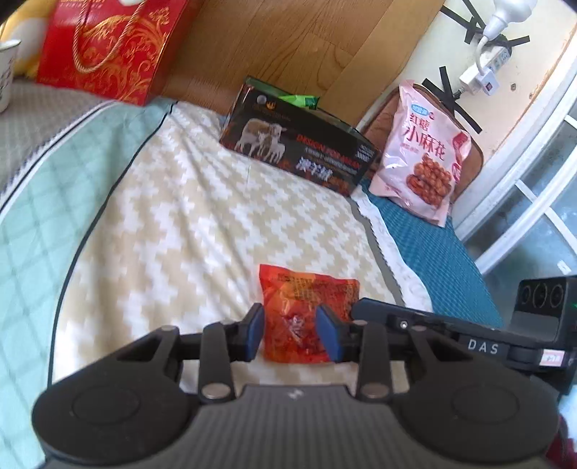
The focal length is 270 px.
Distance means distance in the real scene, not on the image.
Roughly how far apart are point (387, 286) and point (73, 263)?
26.6cm

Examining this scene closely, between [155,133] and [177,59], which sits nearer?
[155,133]

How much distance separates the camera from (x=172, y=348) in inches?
3.14

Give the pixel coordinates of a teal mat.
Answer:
(433,253)

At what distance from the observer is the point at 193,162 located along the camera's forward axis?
0.232 m

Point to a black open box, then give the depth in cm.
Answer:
(299, 144), 31.3 cm

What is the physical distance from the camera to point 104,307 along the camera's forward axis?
4.27 inches

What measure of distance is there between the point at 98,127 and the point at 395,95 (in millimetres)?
478

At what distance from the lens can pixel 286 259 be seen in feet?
0.707

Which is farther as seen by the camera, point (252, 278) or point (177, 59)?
point (177, 59)

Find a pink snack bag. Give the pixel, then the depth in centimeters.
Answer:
(422, 155), 41.7 centimeters

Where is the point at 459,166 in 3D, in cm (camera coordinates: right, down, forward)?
(33.8, -16.9, 46.0)

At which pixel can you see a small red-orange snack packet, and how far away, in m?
(307, 310), 0.164 m

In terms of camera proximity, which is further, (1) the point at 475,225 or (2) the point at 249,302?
(1) the point at 475,225

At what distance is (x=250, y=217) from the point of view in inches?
8.95

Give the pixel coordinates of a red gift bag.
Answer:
(105,47)

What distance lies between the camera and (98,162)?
0.531ft

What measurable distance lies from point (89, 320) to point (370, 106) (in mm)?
518

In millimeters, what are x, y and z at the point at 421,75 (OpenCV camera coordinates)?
(248, -339, 404)

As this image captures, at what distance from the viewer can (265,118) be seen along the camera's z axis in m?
0.283

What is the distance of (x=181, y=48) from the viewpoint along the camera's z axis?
30.9cm

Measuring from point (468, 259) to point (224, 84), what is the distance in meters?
0.573
